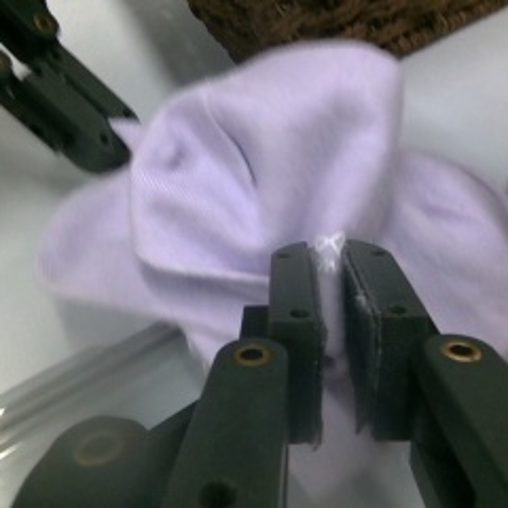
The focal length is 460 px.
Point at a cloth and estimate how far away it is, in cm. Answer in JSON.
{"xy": [269, 166], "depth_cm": 10.4}
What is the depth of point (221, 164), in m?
0.11
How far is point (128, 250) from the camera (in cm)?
10.6
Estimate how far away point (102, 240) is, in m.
0.11
